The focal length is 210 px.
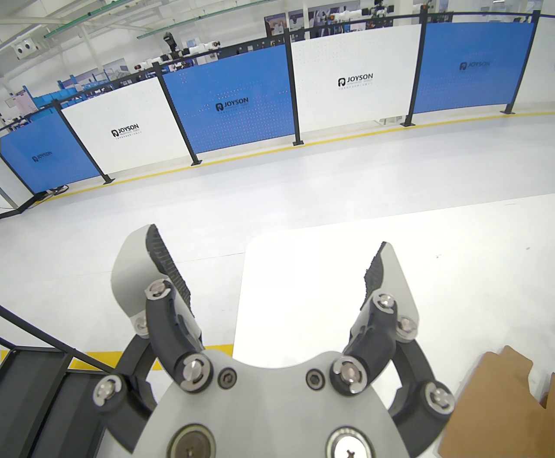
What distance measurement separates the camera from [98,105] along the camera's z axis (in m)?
2.247

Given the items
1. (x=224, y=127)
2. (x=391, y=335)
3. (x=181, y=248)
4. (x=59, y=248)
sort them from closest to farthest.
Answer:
(x=391, y=335) → (x=181, y=248) → (x=59, y=248) → (x=224, y=127)

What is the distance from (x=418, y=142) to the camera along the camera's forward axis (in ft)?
6.973

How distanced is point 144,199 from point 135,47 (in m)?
3.678

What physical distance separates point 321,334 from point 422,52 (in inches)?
123.69

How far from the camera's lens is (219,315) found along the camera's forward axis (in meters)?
1.178

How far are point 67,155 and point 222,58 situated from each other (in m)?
2.423

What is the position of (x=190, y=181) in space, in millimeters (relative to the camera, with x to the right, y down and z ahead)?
(-906, -599, 2358)

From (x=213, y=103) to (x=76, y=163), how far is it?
2113 mm

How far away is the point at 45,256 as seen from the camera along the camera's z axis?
6.146 feet

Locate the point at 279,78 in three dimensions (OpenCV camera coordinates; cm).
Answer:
(9.5, -167.0, 216.1)

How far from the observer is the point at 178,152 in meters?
2.687

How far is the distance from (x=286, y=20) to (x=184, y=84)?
2.762m

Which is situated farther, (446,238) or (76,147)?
(76,147)

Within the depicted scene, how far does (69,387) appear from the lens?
820mm

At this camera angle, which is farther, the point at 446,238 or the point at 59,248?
the point at 59,248

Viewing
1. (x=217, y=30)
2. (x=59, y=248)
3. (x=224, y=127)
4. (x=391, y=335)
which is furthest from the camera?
(x=217, y=30)

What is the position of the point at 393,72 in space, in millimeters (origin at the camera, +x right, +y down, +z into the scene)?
(1352, -1780, 2159)

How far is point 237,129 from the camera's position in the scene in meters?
2.509

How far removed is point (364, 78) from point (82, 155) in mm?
3639

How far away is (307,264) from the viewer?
0.415 metres

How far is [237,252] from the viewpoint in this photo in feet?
4.885

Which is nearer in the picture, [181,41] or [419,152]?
[419,152]
